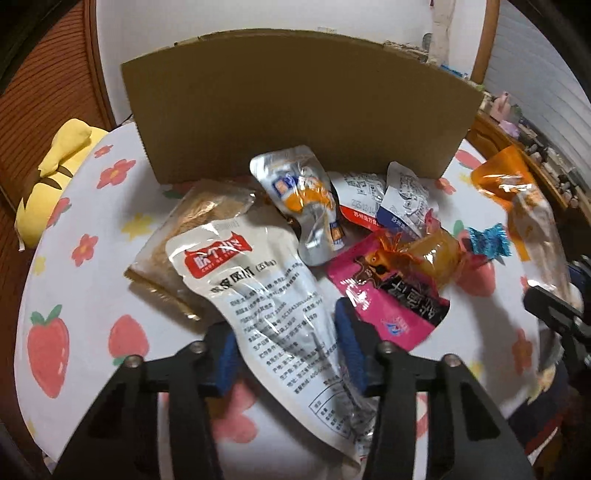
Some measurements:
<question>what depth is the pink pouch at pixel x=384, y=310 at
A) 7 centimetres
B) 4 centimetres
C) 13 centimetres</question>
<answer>C)</answer>
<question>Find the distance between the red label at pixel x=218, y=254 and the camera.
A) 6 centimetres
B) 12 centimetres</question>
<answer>B)</answer>
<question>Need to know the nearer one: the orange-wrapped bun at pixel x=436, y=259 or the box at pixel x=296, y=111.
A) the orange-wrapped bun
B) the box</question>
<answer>A)</answer>
